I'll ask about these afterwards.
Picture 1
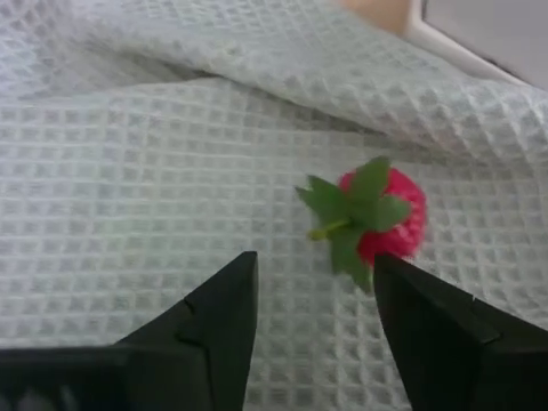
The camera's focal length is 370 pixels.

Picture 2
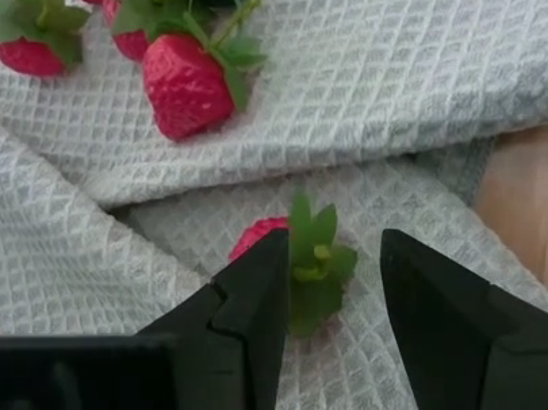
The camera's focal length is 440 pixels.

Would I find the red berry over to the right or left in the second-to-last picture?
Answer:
right
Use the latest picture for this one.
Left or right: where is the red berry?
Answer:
left
